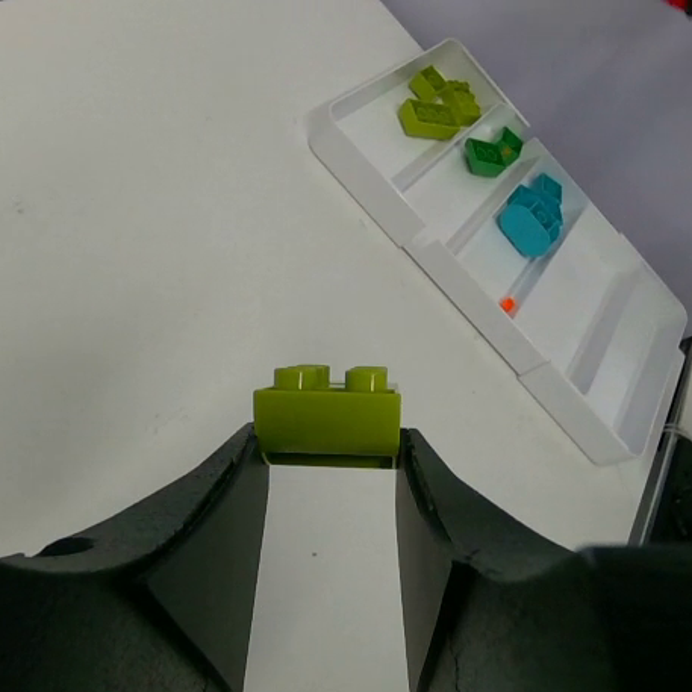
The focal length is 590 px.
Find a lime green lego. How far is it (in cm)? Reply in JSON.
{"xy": [312, 420], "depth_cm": 12.7}
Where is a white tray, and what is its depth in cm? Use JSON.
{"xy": [591, 339], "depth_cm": 65.3}
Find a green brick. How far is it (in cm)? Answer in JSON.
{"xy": [483, 158], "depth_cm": 64.1}
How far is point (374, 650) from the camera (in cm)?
39.9
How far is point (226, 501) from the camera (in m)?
0.096
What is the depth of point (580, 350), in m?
0.638
